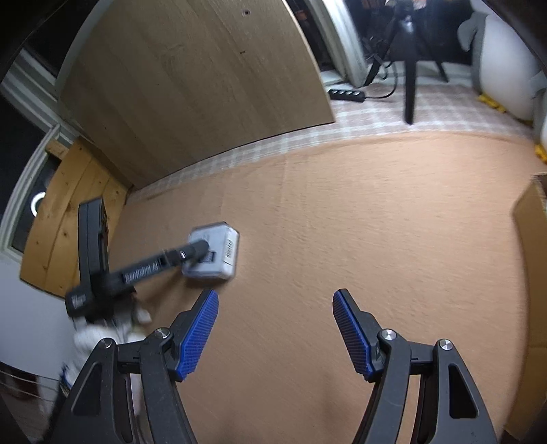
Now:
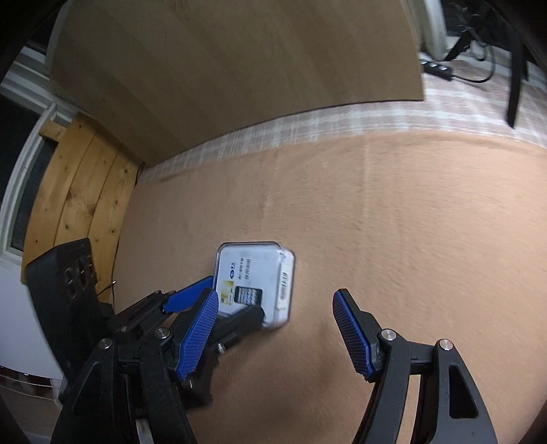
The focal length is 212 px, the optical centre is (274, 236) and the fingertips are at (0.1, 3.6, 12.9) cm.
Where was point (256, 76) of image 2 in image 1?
[218, 119]
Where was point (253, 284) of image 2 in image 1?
[210, 249]
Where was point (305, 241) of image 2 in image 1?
[245, 223]
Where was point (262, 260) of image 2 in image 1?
[216, 234]
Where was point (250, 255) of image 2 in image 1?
[209, 232]
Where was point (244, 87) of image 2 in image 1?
[211, 127]
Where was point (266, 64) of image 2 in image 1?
[224, 110]
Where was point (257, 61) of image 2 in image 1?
[219, 108]
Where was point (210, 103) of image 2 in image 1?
[187, 138]
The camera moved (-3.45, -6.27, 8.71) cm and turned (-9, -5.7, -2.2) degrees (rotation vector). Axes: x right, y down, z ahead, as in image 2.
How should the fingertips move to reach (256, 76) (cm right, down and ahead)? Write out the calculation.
In image 1: (218, 119)
Lens distortion: too large to triangulate
Depth by eye ≈ 18.7 cm
Right of the camera ≈ -2.0 cm
Down from the camera ≈ -17.9 cm
From the fingertips = (right, down, depth) − fingertips = (-2.0, -17.9, 18.7) − (0.1, 3.6, 12.9) = (-2.1, -21.5, 5.8) cm
Between the fingers? no
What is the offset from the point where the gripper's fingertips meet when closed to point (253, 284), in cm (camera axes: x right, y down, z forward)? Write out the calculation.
In image 1: (210, 249)
Lens distortion: small
Corrected for the turn = (210, 249) rotated by (9, 5.7, 2.2) degrees = (232, 214)
Disparity in y = 214 − 284 = -70 px
Pixels from centre = 214 − 236 = -22 px
Depth = (focal length × move down − pixels from centre × move ahead) ÷ disparity = (212 × (-6.27) − (-22) × 8.71) ÷ (-70) = (-1329.24 − (-191.62)) ÷ (-70) = -1137.62 ÷ (-70) = 16.3 cm
Right of the camera = (x − centre x) × depth ÷ focal length = (253 − 274) × 16.3 ÷ 212 = -1.6 cm
Down from the camera = (y − centre y) × depth ÷ focal length = (284 − 236) × 16.3 ÷ 212 = 3.7 cm
From the fingertips = (right, down, depth) − fingertips = (-1.6, 3.7, 16.3) − (0.1, 3.6, 12.9) = (-1.7, 0.1, 3.4) cm
Between the fingers? no
